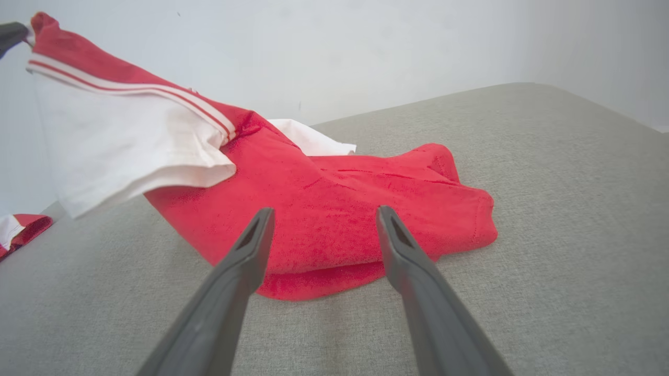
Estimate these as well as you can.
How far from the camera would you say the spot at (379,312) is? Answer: 7.4 in
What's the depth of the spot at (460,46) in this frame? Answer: 21.1 in
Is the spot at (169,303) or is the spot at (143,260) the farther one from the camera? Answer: the spot at (143,260)
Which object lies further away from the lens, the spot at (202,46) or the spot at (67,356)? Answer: the spot at (202,46)
